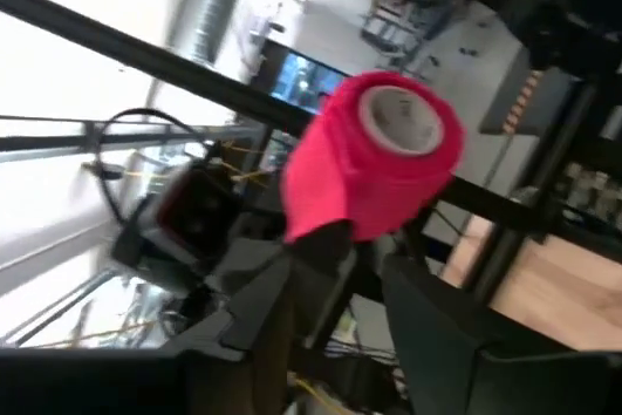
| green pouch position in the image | not found |
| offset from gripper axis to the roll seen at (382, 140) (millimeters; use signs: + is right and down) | [13, -34] |
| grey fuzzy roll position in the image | not in frame |
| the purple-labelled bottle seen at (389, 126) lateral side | not in frame |
